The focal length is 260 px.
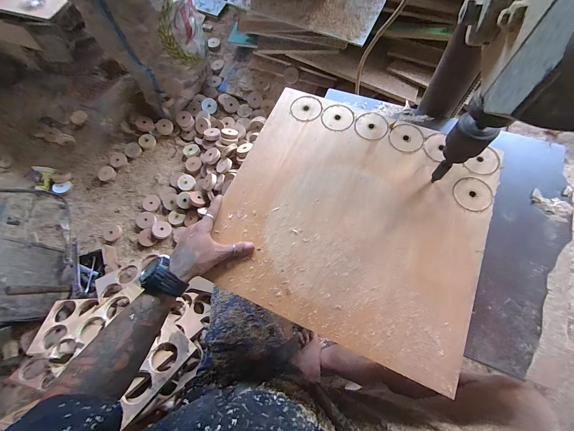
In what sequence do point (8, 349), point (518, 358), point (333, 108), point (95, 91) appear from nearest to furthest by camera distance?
point (518, 358)
point (333, 108)
point (8, 349)
point (95, 91)

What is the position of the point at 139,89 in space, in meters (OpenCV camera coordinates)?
(-0.623, -0.532, 1.101)

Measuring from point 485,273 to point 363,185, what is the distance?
0.803 feet

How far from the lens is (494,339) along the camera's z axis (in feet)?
1.311

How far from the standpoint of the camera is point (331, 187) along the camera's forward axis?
1.590 feet

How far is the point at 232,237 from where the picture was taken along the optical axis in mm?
464

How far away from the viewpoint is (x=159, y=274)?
0.376 metres

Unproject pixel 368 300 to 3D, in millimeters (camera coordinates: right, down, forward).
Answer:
(128, 133, 411)

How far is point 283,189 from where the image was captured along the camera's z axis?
485mm

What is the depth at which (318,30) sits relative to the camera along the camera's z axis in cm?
97.4

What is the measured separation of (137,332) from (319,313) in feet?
0.854

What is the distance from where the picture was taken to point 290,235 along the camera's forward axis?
0.454 metres

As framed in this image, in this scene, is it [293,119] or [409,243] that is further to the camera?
[293,119]

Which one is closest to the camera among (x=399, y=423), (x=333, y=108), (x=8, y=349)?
(x=399, y=423)

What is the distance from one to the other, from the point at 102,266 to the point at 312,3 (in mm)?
1241

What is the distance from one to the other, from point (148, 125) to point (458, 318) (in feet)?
4.116

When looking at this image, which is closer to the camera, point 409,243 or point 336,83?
point 409,243

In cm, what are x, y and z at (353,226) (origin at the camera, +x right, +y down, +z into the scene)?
(11.6, 1.9, 45.6)

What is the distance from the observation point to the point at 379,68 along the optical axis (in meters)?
1.102

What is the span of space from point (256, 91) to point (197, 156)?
39.2 cm

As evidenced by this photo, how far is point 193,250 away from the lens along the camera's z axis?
0.410 m

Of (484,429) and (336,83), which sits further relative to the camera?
(336,83)

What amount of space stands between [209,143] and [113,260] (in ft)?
1.857
